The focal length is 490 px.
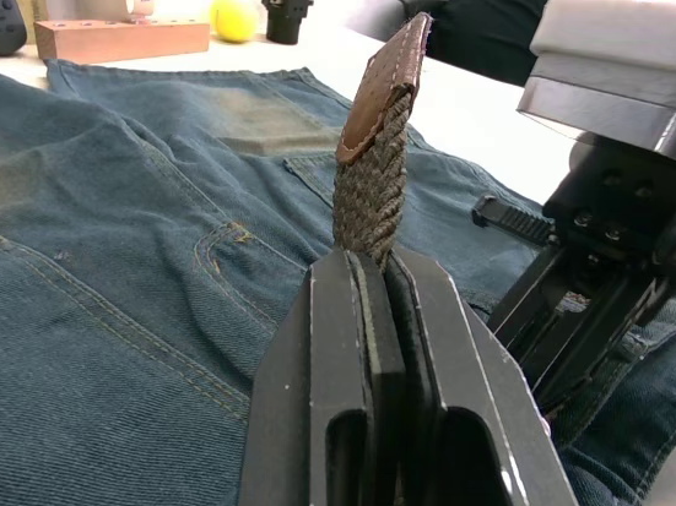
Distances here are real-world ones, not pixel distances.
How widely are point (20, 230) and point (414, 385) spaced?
0.781ft

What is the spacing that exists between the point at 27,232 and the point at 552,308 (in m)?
0.236

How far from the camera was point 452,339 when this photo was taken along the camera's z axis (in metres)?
0.065

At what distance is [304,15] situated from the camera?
28.44 inches

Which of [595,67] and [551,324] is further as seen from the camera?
[551,324]

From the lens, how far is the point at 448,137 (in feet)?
1.656

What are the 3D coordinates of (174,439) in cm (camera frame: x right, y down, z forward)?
(-5.5, 6.2, 15.9)

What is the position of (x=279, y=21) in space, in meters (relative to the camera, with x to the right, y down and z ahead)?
(-0.087, -0.341, 0.711)

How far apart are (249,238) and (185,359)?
0.085 meters

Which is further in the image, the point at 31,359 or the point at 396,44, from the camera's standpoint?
the point at 31,359

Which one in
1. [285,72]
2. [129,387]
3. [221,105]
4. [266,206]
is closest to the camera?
[129,387]

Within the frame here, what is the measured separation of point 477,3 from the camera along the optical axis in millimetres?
969

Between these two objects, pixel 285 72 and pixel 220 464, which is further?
pixel 285 72

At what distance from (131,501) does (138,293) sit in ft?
0.312

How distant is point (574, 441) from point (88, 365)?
0.188 m

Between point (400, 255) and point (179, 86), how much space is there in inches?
16.89

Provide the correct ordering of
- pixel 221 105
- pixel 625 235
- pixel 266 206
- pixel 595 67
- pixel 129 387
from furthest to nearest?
1. pixel 221 105
2. pixel 266 206
3. pixel 129 387
4. pixel 625 235
5. pixel 595 67

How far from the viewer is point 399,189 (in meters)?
0.090

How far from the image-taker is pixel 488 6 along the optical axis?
3.116ft

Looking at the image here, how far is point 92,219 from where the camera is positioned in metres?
0.251

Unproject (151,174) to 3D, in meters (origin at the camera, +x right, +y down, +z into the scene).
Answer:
(-0.111, -0.047, 0.285)

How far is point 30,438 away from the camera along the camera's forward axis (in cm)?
14.9

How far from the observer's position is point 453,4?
40.19 inches
